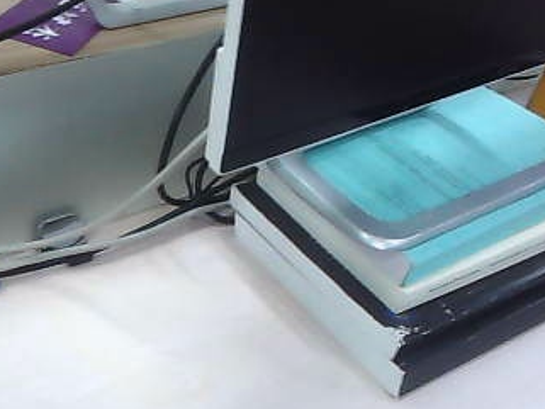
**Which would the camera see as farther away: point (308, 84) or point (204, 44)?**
point (204, 44)

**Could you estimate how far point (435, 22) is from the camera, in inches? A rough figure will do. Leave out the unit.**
20

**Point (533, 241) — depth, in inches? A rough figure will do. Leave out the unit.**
26

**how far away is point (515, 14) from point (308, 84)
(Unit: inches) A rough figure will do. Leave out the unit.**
8

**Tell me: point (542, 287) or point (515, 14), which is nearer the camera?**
point (515, 14)

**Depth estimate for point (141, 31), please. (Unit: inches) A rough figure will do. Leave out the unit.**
27

